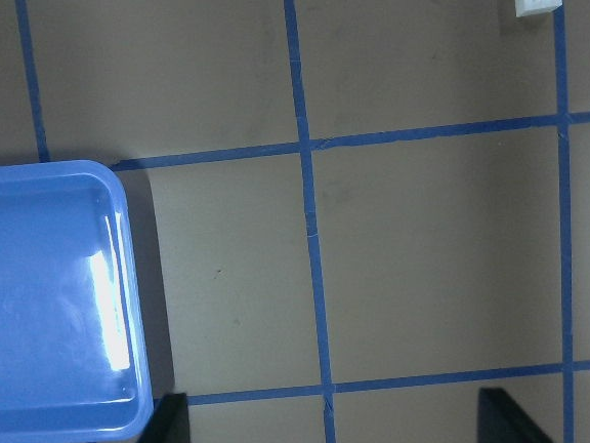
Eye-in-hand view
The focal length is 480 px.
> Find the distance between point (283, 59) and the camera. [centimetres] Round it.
Around 44 centimetres.
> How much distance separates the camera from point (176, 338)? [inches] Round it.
Around 18 inches.
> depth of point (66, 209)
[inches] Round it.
Around 18 inches.
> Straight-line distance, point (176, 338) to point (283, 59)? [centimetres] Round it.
Around 28 centimetres.
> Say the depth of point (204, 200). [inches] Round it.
Around 18 inches.
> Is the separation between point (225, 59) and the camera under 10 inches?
Nope.
